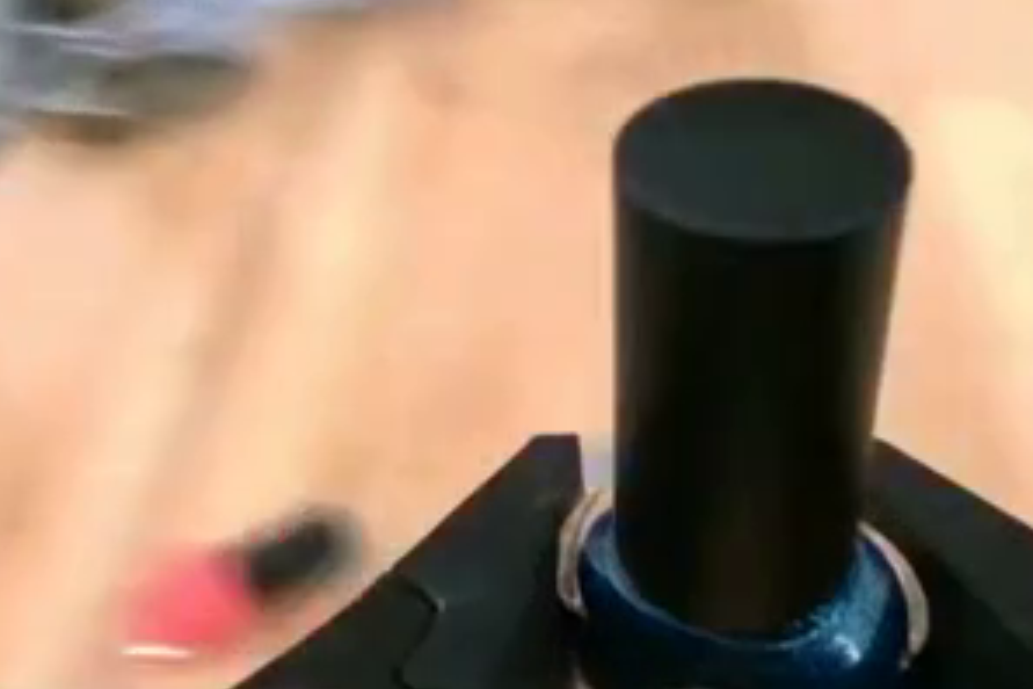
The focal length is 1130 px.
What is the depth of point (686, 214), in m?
0.063
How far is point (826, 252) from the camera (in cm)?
6.1
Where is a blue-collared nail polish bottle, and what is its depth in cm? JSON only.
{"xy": [742, 596], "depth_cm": 7.3}
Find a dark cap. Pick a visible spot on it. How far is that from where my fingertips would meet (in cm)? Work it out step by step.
Where the fingertips would meet: pixel (699, 474), depth ≈ 10.9 cm
Dark cap: pixel (759, 161), depth ≈ 6.6 cm
Ahead = object depth - fingertip depth = 6.6 - 10.9 = -4.3 cm
Right of the fingertips ≈ -0.1 cm
Down from the fingertips ≈ -2.6 cm
Distance = sqrt(ahead^2 + right^2 + down^2) = sqrt((-4.3)^2 + (-0.1)^2 + (-2.6)^2) = 5.0 cm
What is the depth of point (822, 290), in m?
0.062
